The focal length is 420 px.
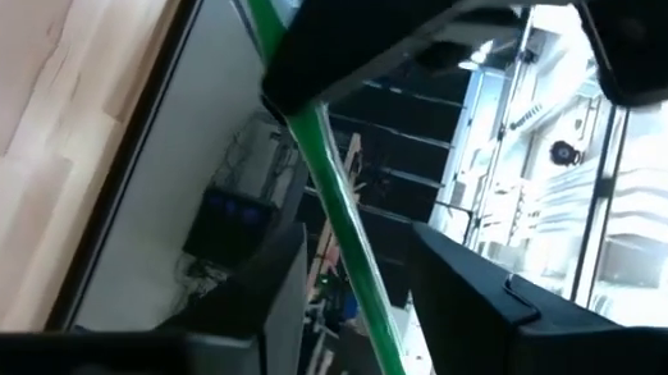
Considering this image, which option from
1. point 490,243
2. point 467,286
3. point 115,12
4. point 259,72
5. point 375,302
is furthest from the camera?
point 490,243

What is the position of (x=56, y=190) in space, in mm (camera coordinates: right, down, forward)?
(-260, 2, 384)

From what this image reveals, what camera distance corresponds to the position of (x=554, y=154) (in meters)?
3.95

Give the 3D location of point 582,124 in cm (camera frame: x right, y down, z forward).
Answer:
(228.8, -57.8, 383.5)

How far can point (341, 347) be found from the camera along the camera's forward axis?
309.8 centimetres

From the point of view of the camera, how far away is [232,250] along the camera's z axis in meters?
2.76

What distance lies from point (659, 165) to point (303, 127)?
2.99m

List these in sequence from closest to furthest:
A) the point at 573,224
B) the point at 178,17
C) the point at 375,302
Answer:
the point at 375,302, the point at 178,17, the point at 573,224

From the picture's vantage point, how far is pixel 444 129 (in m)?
4.39

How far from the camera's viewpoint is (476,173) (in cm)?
430.5

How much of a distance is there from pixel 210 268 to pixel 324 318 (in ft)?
3.02

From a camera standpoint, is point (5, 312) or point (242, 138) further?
point (242, 138)

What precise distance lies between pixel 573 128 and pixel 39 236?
435.7cm

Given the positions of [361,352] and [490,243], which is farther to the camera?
[490,243]

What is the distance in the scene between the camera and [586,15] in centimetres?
14.1

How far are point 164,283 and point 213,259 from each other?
1.077 ft

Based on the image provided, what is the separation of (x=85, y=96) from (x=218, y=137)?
2.42 metres

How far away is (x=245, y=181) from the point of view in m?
3.34

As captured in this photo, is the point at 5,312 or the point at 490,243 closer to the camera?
the point at 5,312

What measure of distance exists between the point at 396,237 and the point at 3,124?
417.0cm

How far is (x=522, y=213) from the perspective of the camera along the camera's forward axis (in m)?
4.12

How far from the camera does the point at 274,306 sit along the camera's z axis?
6.5 cm

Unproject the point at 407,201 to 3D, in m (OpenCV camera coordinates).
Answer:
(0.760, 0.142, 4.360)
